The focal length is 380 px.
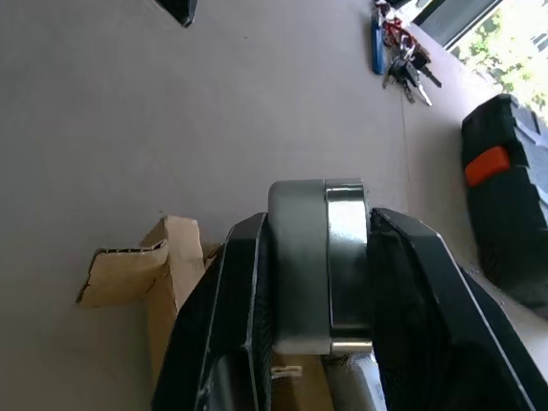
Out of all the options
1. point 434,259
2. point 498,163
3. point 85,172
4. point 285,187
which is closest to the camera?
point 434,259

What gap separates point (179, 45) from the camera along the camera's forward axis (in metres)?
0.256

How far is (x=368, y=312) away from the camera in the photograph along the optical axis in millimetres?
81

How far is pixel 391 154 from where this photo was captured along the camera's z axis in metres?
0.320

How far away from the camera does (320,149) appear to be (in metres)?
0.272

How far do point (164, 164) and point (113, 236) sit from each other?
50 mm

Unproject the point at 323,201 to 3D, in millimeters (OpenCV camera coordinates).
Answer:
(12, -1, 88)

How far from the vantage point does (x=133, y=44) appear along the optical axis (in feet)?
0.777

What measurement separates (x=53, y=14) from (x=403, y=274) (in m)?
0.241

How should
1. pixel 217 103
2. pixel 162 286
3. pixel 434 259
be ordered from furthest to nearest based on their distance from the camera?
1. pixel 217 103
2. pixel 162 286
3. pixel 434 259

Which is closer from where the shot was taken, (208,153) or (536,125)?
(208,153)

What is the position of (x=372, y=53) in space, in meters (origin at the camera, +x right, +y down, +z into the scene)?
(0.107, -0.166, 0.404)

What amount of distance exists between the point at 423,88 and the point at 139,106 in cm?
32.8

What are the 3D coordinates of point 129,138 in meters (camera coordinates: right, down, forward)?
(-0.077, -0.036, 0.202)

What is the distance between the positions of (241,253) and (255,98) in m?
0.210

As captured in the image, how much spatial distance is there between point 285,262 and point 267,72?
0.234 m

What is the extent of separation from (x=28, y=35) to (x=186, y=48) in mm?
93

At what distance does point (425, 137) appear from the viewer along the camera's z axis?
36.6 centimetres

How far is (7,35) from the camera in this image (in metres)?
0.192

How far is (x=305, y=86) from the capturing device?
0.304 metres

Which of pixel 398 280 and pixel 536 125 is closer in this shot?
pixel 398 280

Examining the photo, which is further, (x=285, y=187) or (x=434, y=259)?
(x=285, y=187)

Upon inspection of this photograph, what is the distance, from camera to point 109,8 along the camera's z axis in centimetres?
24.1
